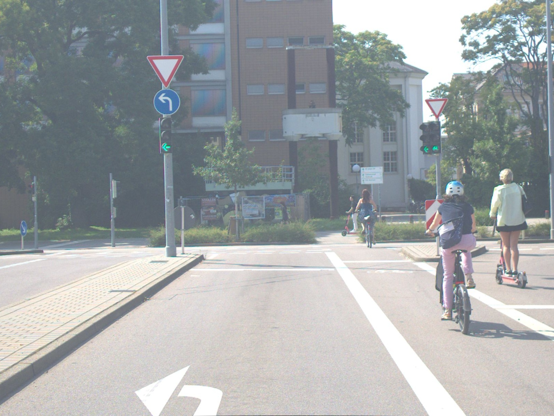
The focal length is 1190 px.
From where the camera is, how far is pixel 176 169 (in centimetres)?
6751

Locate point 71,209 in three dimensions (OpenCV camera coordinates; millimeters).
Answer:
(-13282, 76, 76780)

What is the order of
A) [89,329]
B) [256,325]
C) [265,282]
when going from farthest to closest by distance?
[265,282] → [256,325] → [89,329]

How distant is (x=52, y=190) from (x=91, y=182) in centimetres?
553

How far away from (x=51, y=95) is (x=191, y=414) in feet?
191

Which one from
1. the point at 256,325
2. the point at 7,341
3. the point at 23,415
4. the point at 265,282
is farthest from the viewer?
the point at 265,282

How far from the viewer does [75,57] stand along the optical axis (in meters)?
63.4

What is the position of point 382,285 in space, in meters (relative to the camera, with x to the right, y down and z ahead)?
(1.76, 1.28, 19.79)

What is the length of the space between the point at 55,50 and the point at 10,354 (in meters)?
55.5

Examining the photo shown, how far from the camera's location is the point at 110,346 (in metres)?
11.8

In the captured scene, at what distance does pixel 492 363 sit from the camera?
10.8 meters

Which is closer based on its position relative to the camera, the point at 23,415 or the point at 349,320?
the point at 23,415

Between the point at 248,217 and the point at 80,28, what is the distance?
97.2 ft

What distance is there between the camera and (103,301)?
1543cm

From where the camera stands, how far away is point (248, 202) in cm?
5512

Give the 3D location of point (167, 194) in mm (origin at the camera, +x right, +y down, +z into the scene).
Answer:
(-6734, -824, 72669)

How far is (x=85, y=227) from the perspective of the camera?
69554mm

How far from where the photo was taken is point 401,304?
16.4m

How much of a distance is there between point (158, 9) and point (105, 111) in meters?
6.35

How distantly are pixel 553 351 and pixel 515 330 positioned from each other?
164cm

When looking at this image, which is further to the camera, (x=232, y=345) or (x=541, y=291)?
(x=541, y=291)

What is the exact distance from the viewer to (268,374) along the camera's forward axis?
10.1m

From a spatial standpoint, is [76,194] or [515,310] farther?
[76,194]
